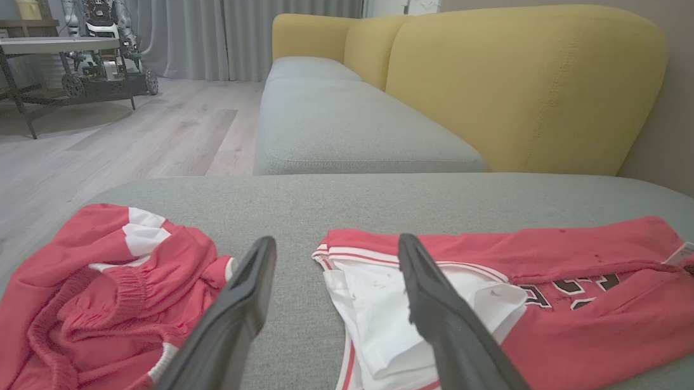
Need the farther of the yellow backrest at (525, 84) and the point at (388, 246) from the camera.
Between the yellow backrest at (525, 84) and the point at (388, 246), the more distant from the lens is the yellow backrest at (525, 84).
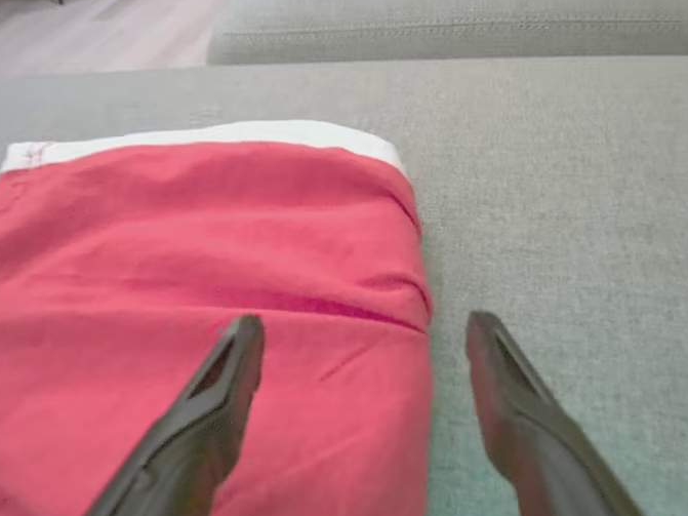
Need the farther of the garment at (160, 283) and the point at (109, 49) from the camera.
Between the garment at (160, 283) and the point at (109, 49), the more distant from the lens is the point at (109, 49).
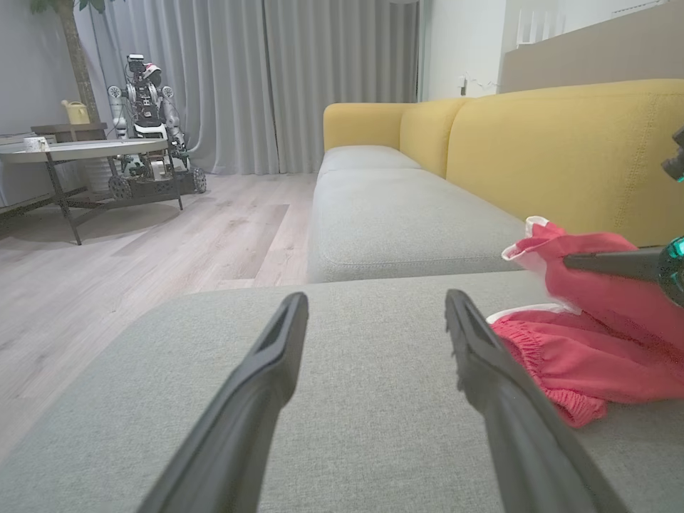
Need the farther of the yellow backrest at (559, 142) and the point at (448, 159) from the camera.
Between the yellow backrest at (559, 142) and the point at (448, 159), the more distant from the lens is the point at (448, 159).
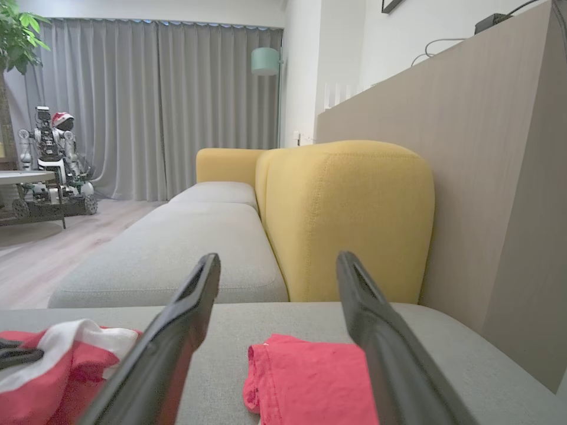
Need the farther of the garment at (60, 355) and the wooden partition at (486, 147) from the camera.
Between the garment at (60, 355) and the wooden partition at (486, 147), the more distant from the lens is the wooden partition.
